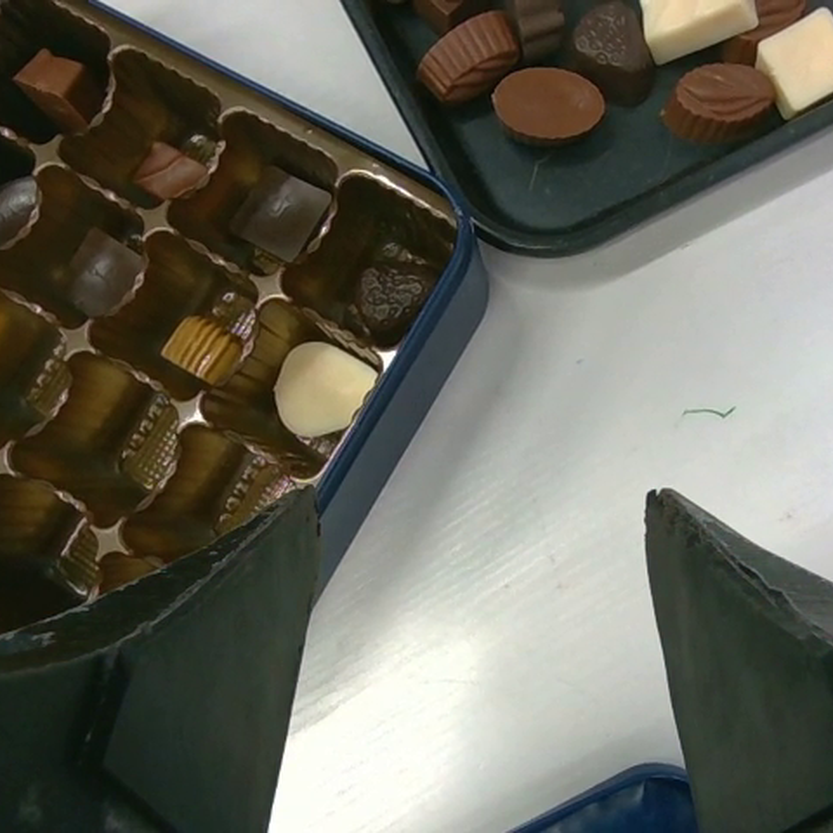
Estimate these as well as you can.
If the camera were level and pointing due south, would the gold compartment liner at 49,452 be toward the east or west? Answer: east
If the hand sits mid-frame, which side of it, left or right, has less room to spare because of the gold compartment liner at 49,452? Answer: left
